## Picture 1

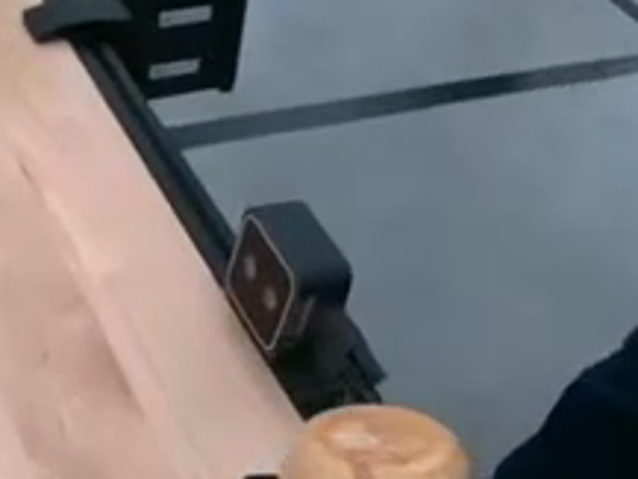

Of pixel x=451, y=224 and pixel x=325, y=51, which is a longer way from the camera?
pixel x=325, y=51
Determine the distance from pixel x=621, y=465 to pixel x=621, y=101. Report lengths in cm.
146
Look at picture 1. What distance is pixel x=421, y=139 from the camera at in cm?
203
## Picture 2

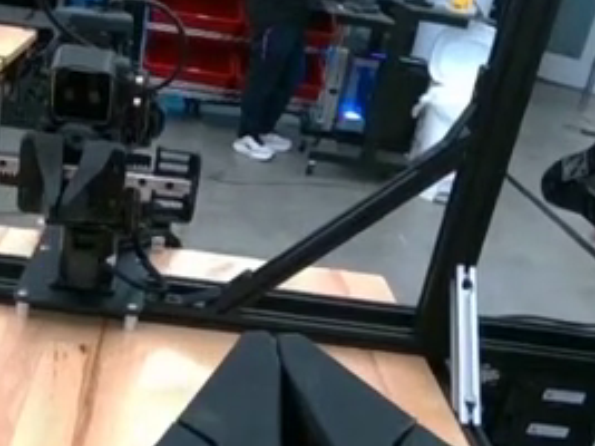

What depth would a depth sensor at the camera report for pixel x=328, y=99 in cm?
462
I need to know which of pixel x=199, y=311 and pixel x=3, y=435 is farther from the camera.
pixel x=199, y=311
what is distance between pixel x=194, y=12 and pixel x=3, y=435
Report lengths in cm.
439
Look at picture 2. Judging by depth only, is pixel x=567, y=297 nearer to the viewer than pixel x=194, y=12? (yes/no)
yes
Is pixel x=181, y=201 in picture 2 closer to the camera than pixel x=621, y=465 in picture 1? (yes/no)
yes
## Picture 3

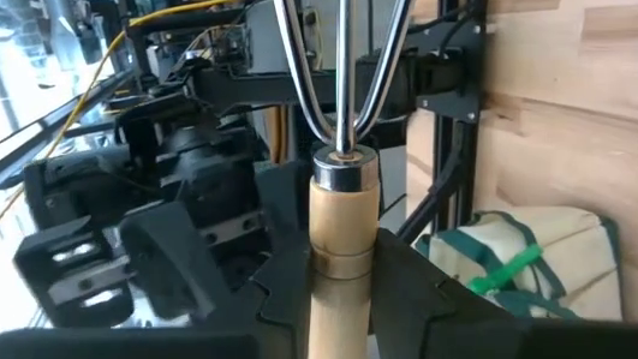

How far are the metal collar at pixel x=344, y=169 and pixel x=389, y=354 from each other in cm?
4
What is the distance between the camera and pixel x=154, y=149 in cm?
28
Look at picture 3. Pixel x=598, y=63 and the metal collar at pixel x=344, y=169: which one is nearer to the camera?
metal collar at pixel x=344, y=169
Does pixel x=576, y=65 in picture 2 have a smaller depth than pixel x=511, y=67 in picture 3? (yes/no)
no
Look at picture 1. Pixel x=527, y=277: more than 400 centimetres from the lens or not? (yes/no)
no
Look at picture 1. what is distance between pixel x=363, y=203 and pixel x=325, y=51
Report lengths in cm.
52
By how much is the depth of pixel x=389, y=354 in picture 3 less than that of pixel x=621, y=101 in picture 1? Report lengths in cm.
221
